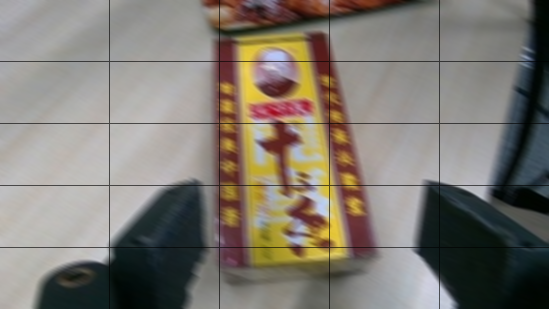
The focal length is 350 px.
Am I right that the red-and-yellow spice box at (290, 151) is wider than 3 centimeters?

Yep

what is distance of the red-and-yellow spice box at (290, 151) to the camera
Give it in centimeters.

14 centimeters

